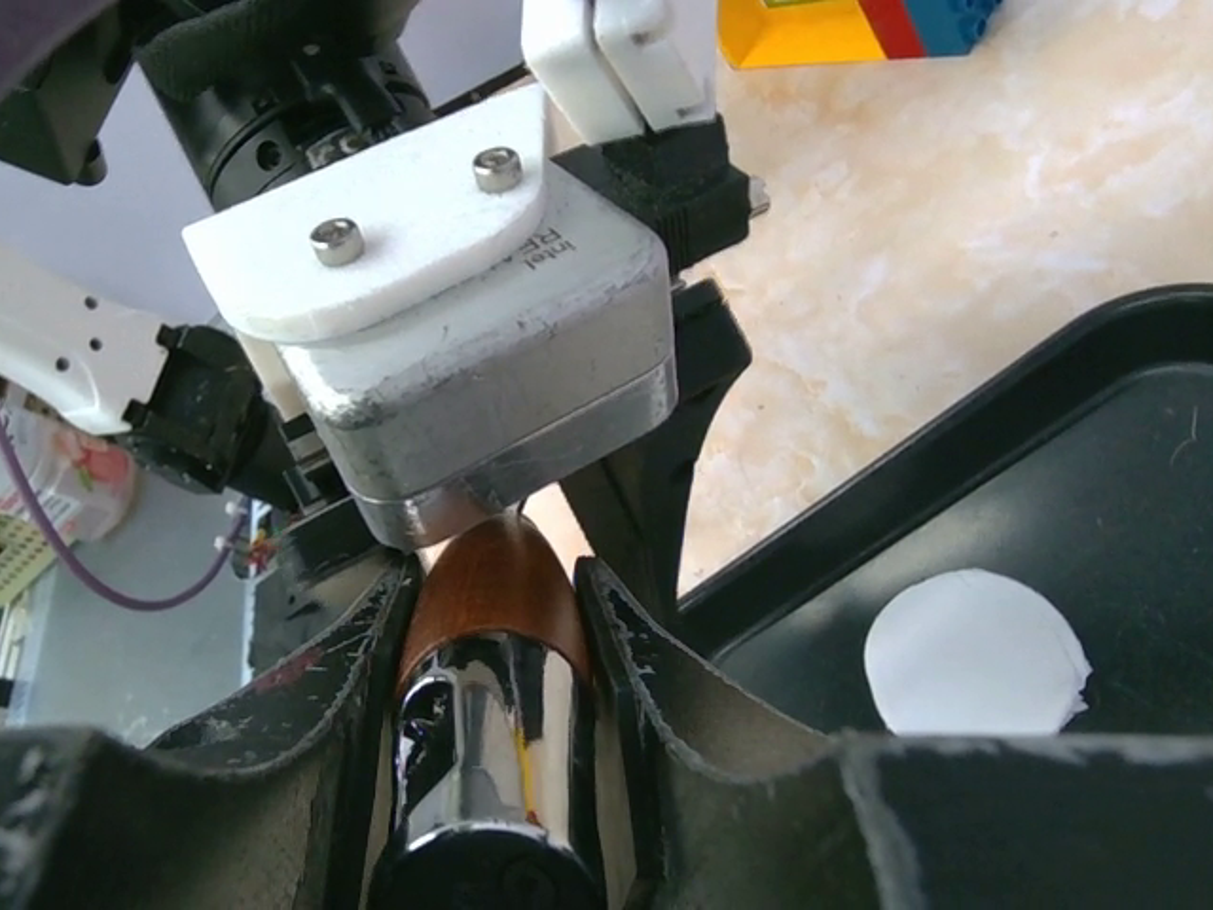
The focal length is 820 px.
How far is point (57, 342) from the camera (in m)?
0.411
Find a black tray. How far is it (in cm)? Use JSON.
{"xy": [1119, 478], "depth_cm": 25.6}
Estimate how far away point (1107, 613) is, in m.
0.244
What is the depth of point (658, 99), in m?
0.086
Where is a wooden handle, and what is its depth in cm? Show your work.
Pixel: (499, 588)
Opposite edges: (418, 603), (573, 597)
Size in the image = √((573 - 418)² + (603 - 597)²) = 155 px
True size ≈ 2.2 cm
Distance = focal length × true size / size in the image = 820 × 2.2 / 155 = 11.6 cm
